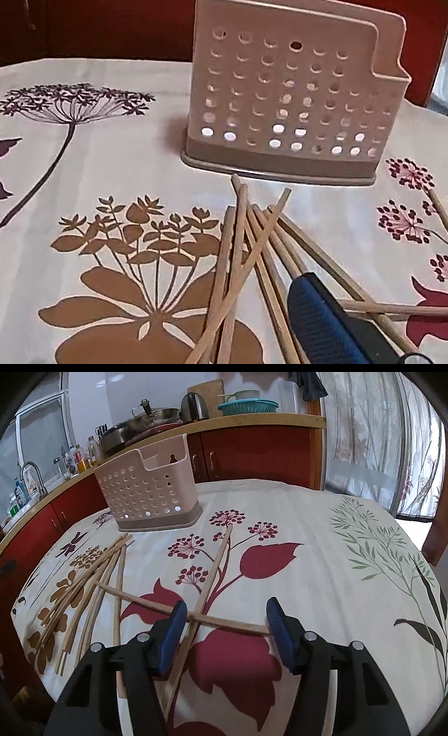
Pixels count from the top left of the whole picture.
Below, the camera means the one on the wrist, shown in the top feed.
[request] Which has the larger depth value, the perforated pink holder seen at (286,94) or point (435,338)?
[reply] perforated pink holder seen at (286,94)
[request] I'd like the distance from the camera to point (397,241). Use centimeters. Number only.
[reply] 31.3
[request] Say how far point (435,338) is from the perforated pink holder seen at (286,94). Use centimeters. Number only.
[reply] 21.0
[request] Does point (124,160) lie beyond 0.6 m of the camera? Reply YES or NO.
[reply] NO
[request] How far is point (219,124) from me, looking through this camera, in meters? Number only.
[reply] 0.326
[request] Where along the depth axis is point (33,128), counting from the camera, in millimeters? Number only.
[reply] 356
